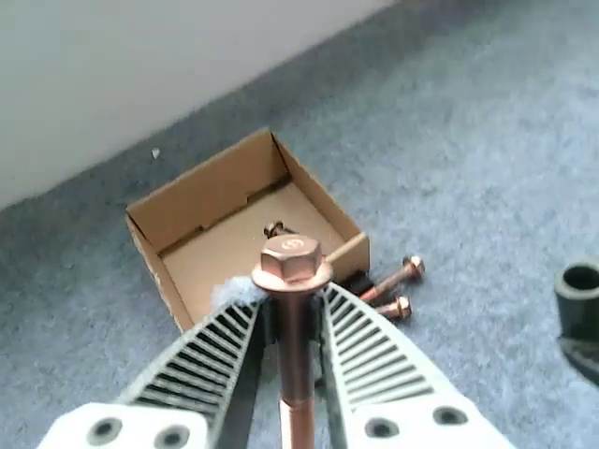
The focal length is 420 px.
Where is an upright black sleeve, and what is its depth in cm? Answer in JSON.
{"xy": [577, 298], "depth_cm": 14.2}
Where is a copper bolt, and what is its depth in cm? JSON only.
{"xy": [291, 281], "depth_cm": 11.1}
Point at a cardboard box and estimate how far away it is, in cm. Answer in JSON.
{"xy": [201, 191], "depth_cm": 39.0}
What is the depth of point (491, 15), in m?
0.521
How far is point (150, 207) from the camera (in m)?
0.375
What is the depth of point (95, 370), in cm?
34.7
